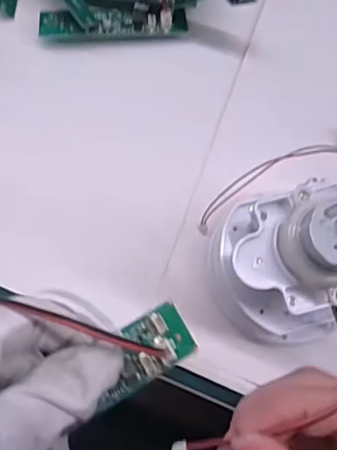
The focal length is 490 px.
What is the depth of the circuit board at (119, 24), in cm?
27.2
